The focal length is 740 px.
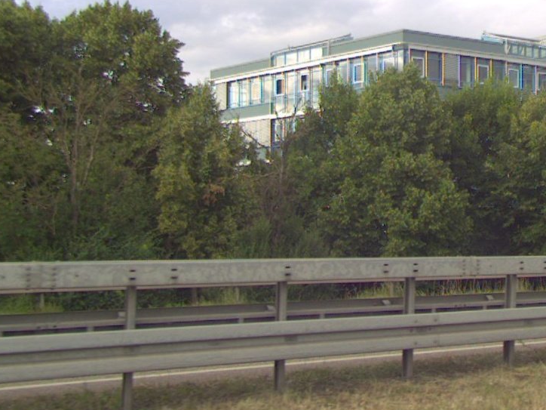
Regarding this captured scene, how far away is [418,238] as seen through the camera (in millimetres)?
31556

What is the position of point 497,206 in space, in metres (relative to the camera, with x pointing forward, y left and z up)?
(39.43, -12.27, -0.05)

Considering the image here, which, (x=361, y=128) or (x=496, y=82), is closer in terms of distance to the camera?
(x=361, y=128)

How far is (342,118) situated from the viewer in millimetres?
33465

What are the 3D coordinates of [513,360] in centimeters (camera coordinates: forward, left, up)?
(750, -252, -156)

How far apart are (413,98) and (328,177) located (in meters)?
5.41

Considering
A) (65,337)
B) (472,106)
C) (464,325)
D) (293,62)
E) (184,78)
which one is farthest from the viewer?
(293,62)

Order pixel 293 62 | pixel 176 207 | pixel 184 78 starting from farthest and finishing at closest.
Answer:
pixel 293 62 > pixel 184 78 > pixel 176 207

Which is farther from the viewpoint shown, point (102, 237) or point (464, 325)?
point (102, 237)

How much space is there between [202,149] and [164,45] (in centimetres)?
885

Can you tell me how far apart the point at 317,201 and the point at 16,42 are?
563 inches

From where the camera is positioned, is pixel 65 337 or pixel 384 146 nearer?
pixel 65 337

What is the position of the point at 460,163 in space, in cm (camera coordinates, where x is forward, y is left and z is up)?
(3777, -980, 207)

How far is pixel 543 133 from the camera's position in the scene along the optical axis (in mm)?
35042

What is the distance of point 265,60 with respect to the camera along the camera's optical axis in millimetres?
57302

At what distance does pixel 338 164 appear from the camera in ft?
121

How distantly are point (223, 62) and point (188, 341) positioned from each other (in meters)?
56.3

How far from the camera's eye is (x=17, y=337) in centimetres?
540

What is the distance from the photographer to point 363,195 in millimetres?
33075

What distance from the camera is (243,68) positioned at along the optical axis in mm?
59323

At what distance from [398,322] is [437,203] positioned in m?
26.4

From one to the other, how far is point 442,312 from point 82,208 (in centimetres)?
1329

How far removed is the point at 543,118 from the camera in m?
35.9
